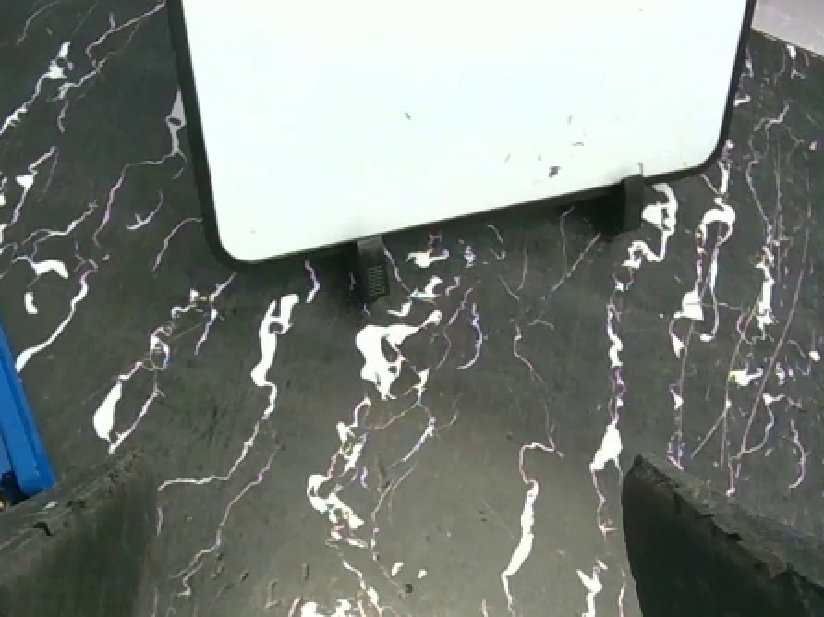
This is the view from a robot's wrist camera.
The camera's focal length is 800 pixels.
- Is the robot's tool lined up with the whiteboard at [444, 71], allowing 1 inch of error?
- no
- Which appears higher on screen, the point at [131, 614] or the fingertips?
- the fingertips
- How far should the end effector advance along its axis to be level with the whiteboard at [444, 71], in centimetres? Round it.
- 25 centimetres
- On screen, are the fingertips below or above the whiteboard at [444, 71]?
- below
